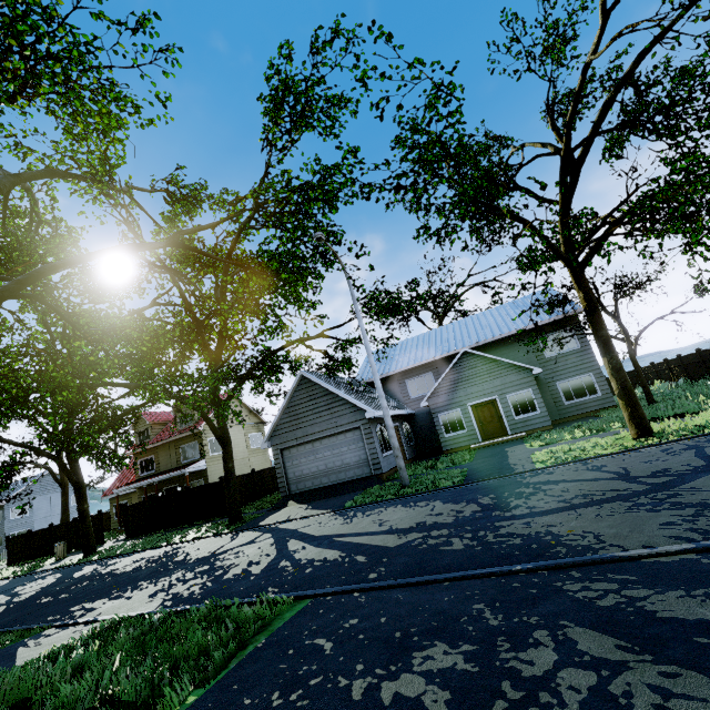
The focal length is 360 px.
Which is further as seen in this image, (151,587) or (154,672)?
(151,587)

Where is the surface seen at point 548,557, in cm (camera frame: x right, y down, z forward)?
(263, 276, 483)

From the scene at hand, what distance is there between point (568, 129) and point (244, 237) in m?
17.1

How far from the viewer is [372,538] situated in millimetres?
8039

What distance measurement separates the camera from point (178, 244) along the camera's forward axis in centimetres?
1155

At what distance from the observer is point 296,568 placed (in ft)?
24.0

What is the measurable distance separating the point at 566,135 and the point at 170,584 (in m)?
16.9

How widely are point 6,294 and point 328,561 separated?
35.2 ft

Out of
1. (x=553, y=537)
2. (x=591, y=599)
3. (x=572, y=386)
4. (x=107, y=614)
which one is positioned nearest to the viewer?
(x=591, y=599)

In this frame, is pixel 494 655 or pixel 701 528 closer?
pixel 494 655

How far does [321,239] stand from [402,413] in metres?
12.2

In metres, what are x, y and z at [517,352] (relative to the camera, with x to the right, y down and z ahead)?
(10.48, -0.18, 22.89)

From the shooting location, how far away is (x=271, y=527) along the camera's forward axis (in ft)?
44.0

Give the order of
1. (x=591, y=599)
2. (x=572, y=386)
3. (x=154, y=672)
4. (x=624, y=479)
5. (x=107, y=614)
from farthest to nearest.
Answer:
(x=572, y=386)
(x=107, y=614)
(x=624, y=479)
(x=154, y=672)
(x=591, y=599)

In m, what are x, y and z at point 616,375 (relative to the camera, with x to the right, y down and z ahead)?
(8.30, 0.65, 11.27)

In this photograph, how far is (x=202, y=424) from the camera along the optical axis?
28.4m

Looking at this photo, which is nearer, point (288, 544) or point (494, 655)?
point (494, 655)

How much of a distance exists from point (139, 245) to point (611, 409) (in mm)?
23565

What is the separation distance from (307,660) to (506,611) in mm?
2121

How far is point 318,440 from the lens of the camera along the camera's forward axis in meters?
18.8

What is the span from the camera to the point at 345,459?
59.5 ft

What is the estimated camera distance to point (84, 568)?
51.9 ft

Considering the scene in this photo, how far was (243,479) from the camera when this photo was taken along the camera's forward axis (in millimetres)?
22609
